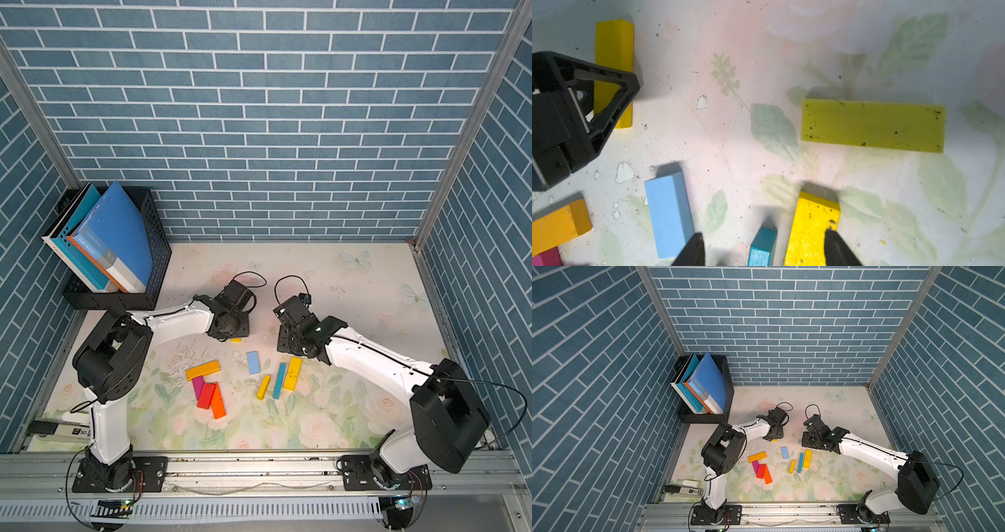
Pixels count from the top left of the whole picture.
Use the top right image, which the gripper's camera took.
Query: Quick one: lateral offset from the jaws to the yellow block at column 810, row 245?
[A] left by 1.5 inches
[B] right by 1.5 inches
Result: [B] right by 1.5 inches
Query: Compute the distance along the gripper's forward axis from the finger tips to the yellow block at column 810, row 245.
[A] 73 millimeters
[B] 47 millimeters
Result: [B] 47 millimeters
